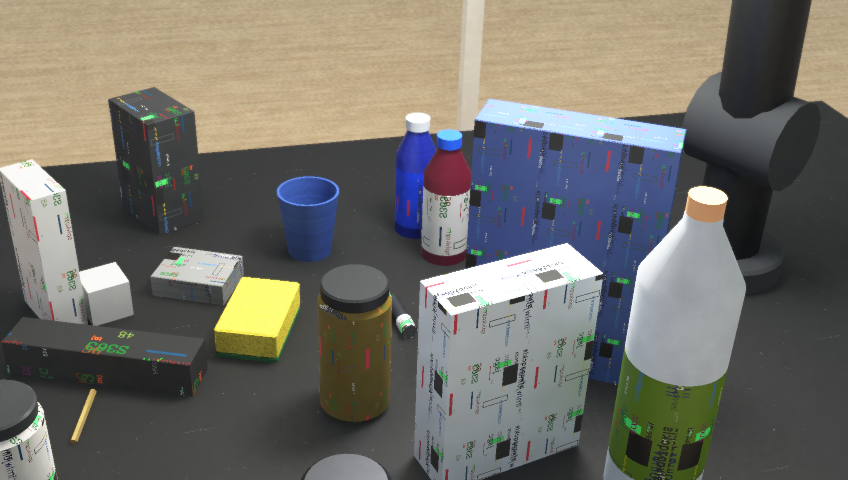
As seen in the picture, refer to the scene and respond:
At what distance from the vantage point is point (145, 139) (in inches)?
49.45

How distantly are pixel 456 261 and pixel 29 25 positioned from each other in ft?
10.351

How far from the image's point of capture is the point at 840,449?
1.014 meters

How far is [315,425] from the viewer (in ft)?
3.344

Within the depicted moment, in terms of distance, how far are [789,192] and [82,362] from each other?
39.40 inches

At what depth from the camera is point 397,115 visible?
329.4 cm

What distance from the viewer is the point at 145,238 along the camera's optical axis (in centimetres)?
131.4

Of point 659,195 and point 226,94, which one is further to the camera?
point 226,94

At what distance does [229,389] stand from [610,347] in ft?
1.313

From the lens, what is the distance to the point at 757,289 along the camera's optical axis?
1242 mm

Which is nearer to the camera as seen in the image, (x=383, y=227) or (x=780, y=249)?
(x=780, y=249)

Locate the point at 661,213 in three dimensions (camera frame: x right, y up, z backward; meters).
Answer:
(0.227, 0.025, -0.975)

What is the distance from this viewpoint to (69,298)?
3.668 ft

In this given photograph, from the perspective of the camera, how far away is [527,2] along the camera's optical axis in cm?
433.3

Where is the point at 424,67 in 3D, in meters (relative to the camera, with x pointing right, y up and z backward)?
(0.002, 0.618, -3.658)

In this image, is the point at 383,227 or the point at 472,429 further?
the point at 383,227

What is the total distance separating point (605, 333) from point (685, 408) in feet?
0.692

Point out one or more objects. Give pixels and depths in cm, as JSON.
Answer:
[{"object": "bottle", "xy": [677, 348], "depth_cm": 82.8}]
